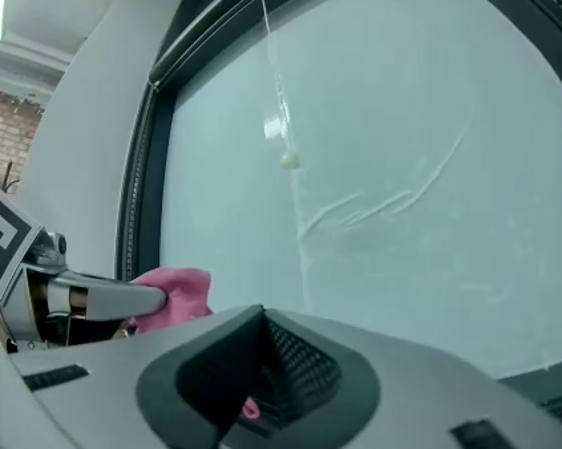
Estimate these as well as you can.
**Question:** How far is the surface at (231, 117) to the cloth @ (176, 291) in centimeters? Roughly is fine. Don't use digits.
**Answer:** thirty-four centimetres

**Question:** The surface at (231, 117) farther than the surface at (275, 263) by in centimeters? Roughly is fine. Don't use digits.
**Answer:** nine centimetres

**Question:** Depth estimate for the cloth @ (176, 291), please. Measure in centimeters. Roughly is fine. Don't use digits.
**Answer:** nineteen centimetres

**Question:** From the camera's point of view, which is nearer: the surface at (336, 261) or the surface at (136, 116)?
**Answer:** the surface at (336, 261)

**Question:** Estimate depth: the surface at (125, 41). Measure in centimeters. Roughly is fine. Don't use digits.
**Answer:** forty-five centimetres

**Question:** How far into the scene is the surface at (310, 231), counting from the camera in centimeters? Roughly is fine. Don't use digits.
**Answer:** twenty-five centimetres

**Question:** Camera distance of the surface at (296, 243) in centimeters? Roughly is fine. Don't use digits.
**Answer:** twenty-six centimetres

